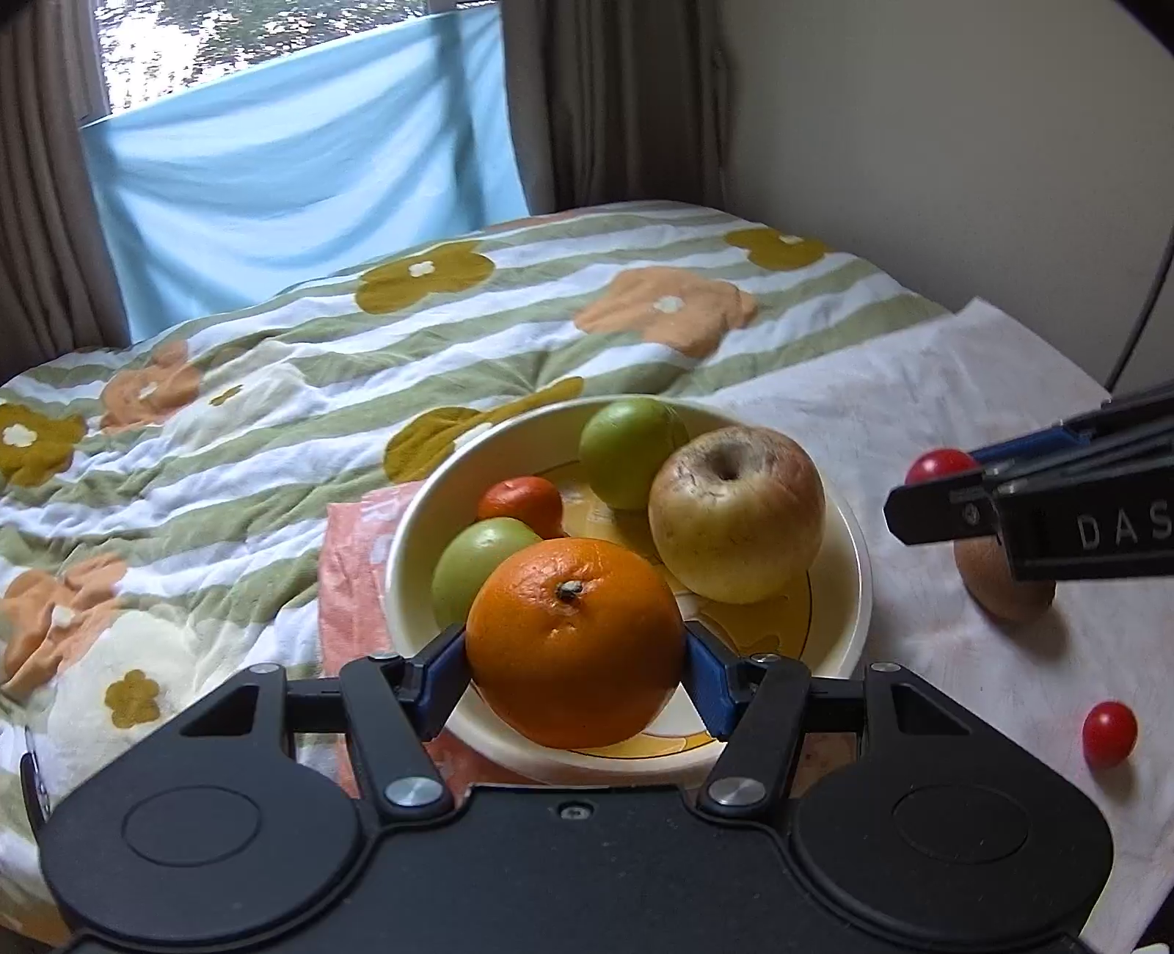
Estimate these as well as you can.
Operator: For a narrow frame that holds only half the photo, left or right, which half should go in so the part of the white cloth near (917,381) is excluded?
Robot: left
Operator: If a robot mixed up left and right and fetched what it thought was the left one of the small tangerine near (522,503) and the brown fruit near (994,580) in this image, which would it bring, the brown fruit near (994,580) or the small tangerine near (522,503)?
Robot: the brown fruit
